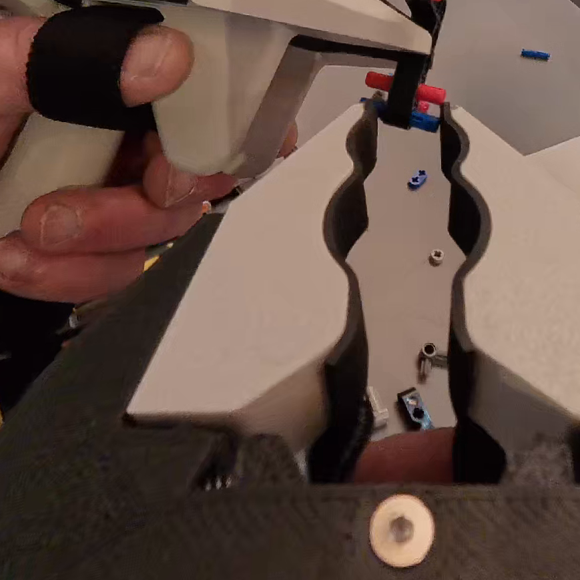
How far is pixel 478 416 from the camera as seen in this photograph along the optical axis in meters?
0.078

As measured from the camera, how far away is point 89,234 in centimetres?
17.4

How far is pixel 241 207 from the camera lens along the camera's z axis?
0.098 m

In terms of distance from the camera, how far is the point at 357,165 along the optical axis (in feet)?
0.334

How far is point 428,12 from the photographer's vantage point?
0.126m

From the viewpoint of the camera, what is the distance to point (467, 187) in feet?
0.310

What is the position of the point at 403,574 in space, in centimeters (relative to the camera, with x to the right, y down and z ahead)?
(1.1, 2.4, 5.3)

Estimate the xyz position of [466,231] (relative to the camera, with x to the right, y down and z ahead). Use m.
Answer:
(0.035, -0.012, 0.101)

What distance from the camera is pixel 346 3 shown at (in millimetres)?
128

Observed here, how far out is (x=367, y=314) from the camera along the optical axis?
27.8cm

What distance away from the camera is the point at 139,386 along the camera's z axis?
0.249 feet
